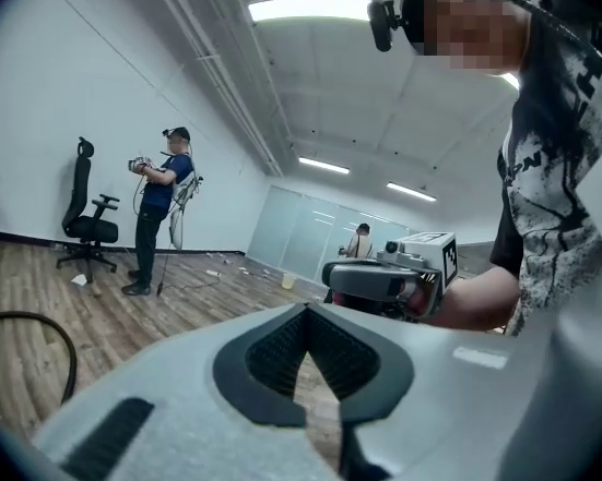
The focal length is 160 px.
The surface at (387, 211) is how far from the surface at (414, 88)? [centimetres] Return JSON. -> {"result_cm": 337}
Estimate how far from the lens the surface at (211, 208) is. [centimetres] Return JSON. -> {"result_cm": 325}
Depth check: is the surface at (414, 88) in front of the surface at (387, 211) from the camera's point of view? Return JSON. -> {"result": true}
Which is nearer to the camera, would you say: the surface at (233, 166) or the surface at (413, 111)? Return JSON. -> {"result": "surface at (413, 111)"}
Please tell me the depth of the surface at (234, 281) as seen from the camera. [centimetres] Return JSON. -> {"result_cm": 268}
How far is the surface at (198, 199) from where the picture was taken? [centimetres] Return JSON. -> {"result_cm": 281}
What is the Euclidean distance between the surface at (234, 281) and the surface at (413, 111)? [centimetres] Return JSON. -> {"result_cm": 445}
